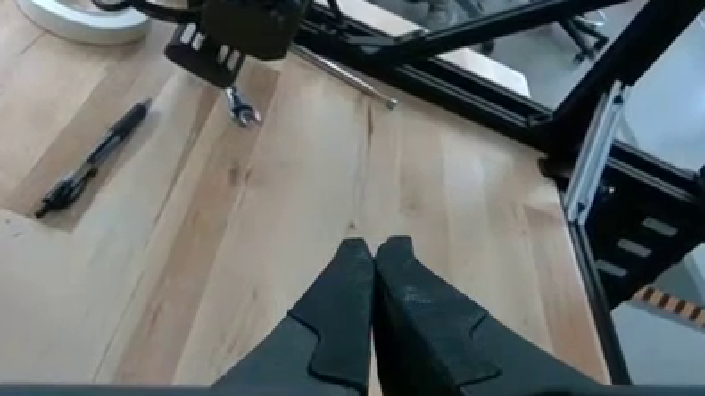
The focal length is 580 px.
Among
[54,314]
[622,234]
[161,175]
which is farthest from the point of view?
[622,234]

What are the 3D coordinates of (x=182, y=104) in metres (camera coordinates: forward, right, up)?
(0.466, -0.140, 0.077)

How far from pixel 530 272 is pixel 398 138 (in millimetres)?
172

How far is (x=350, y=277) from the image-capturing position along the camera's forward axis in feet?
0.288

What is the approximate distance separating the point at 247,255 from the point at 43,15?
0.872ft

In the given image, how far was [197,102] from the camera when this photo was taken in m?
0.476

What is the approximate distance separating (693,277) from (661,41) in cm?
194.7

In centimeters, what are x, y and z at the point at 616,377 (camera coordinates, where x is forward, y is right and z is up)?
(46.8, 20.6, -14.0)

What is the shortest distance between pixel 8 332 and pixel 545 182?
51.8cm

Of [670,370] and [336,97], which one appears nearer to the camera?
[336,97]

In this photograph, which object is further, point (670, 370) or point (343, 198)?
point (670, 370)

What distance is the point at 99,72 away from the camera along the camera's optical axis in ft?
1.467

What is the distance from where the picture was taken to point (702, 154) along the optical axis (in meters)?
2.998

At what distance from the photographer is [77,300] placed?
319 millimetres

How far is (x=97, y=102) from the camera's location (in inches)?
16.75

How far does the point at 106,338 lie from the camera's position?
0.312 meters

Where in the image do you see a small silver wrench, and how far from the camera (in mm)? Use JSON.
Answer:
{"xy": [243, 109], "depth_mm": 490}

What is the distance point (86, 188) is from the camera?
370mm
